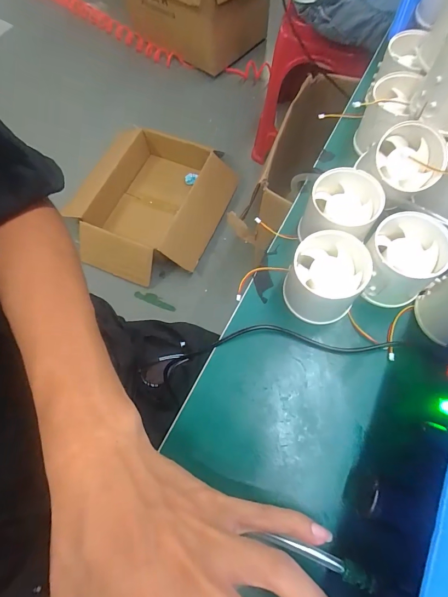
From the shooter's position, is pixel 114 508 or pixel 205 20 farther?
pixel 205 20

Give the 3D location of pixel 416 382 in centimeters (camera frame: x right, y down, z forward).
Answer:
(13.9, 6.1, 24.3)

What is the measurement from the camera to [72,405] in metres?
0.20

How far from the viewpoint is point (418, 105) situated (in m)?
0.26

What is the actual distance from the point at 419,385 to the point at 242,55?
1.62 m

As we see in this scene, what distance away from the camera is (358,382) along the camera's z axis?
0.813ft

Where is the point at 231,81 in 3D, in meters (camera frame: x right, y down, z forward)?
(0.033, -0.907, 1.403)

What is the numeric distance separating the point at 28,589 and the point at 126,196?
1.12 m

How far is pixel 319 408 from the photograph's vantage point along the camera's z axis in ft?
0.79

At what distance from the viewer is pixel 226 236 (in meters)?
1.12

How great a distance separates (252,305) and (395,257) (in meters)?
0.11

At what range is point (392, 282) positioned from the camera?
0.761ft

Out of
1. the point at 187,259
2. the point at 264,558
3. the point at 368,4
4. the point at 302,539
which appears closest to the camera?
the point at 264,558

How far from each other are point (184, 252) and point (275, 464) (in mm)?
882

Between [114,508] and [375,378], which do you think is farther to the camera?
[375,378]

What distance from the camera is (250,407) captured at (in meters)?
0.24

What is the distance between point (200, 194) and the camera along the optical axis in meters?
1.12

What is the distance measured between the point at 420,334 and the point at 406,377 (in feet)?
0.12

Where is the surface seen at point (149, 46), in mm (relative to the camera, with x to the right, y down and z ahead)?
(-317, -1078, 1436)

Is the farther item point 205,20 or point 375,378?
point 205,20

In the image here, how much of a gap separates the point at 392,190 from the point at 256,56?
4.899 feet

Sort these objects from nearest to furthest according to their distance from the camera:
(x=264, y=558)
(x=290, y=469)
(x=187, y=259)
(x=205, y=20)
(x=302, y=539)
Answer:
(x=264, y=558) → (x=302, y=539) → (x=290, y=469) → (x=187, y=259) → (x=205, y=20)

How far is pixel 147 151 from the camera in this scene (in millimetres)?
1257
